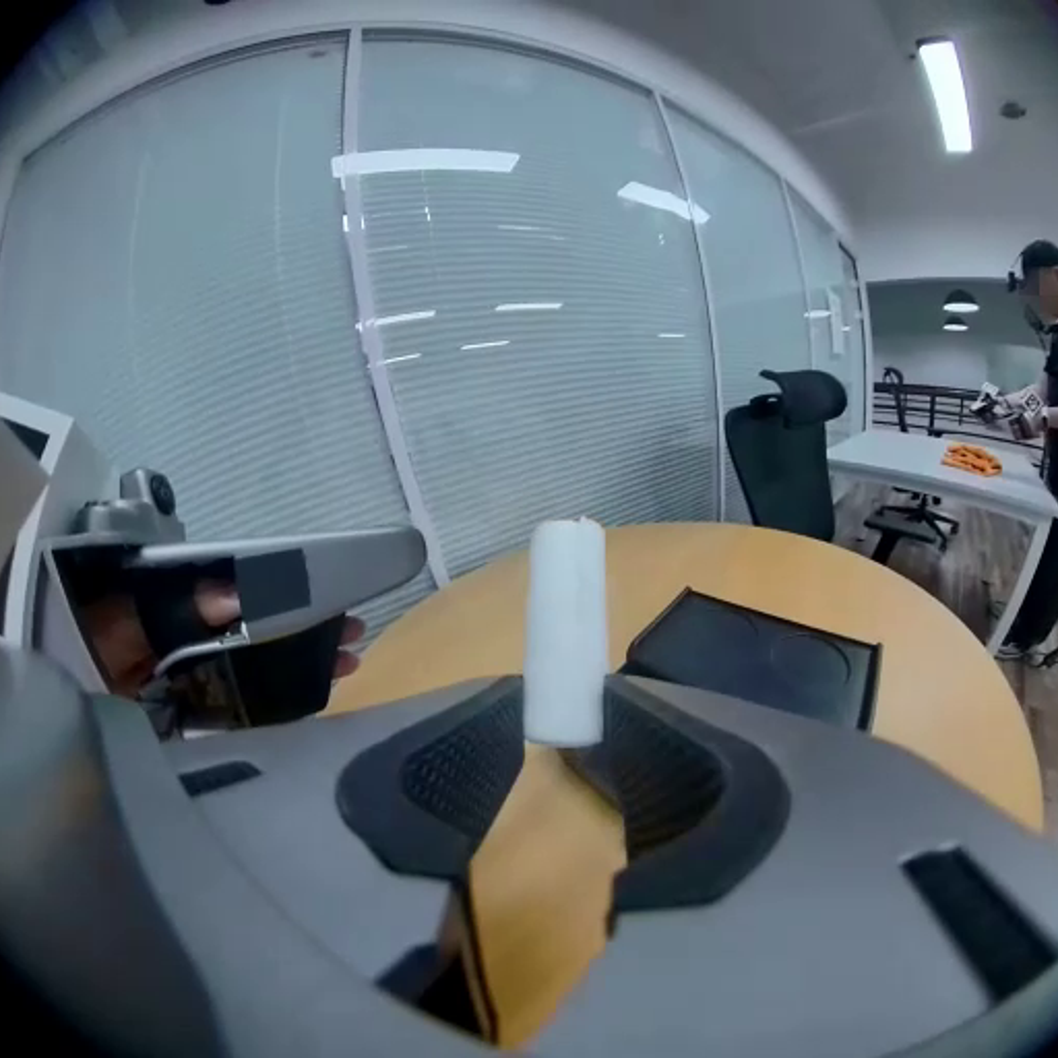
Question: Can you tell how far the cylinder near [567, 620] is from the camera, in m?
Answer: About 0.115 metres from the camera.

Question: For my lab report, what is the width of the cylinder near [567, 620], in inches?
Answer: That'd be about 1.2 inches.

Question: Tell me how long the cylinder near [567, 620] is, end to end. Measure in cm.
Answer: 9.0 centimetres end to end.

